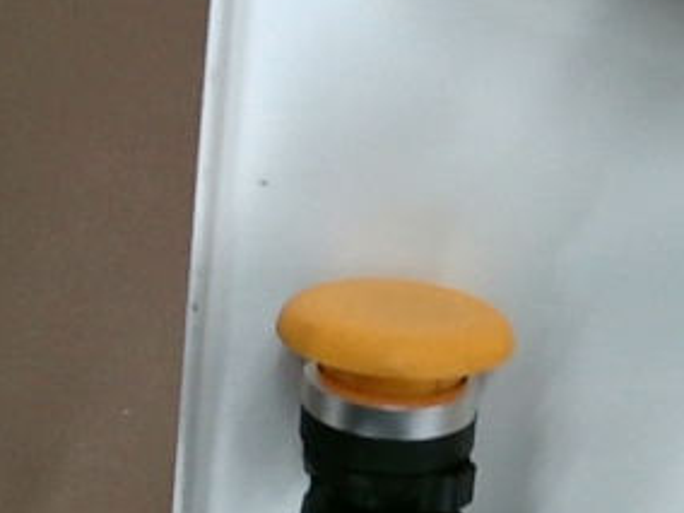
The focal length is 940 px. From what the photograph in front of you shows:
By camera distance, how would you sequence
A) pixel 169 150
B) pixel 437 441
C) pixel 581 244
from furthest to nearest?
pixel 169 150, pixel 581 244, pixel 437 441

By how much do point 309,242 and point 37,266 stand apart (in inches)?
10.46

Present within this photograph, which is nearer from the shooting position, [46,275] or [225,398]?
[225,398]

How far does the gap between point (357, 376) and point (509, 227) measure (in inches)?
1.60

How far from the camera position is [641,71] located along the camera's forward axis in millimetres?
155

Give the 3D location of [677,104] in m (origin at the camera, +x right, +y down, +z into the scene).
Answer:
(0.058, -0.026, 0.156)

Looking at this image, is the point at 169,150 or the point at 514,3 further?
the point at 169,150

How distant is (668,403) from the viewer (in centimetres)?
17.1

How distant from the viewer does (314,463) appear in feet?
0.486

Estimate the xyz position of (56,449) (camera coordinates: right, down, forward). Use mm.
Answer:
(-122, 83, 418)

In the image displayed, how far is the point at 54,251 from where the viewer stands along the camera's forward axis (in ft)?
1.304

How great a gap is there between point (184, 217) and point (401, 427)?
0.870ft

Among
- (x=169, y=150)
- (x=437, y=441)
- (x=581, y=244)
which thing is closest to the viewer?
(x=437, y=441)

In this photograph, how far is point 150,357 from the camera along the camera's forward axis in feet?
1.332

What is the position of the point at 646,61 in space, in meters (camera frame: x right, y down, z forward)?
(0.052, -0.033, 0.154)

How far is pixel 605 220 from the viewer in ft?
0.531

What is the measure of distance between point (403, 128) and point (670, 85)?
4.7 cm

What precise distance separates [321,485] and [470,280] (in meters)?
0.044

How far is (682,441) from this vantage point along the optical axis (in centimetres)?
17.3

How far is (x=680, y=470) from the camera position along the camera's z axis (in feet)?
0.574

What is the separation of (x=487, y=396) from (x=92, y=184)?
0.259 m

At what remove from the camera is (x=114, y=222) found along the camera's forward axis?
39.3 cm
